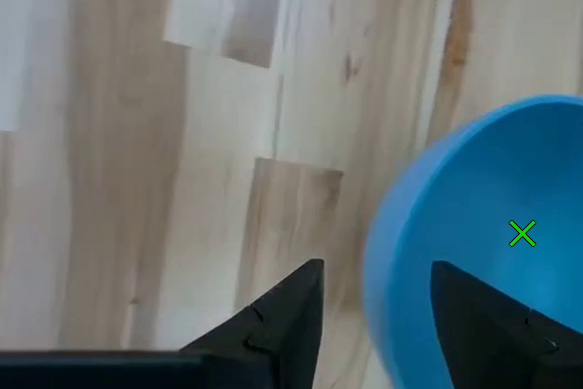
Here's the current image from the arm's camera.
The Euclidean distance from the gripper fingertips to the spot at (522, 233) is 0.129m.
